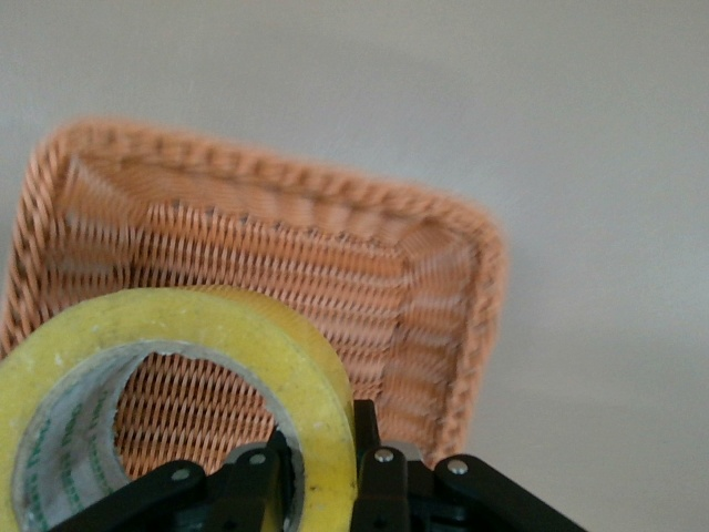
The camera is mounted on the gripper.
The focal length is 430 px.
Q1. Straight-line distance, the basket at x=334, y=255 to point x=659, y=23, in cm? A rough figure will do. Answer in a sentence.
A1. In the real scene, the basket at x=334, y=255 and point x=659, y=23 are separated by 28 cm, point to point.

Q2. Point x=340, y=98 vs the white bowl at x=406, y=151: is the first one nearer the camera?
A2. The camera can't see the white bowl from here.

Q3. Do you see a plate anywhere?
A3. no

Q4. Work out whether point x=324, y=286 or point x=248, y=491 is the more distant one. Answer in a sentence.
A4. Looking at point x=324, y=286 and point x=248, y=491, the one further back is point x=324, y=286.

Q5. Where in the image can you see the tape?
A5. x=223, y=334

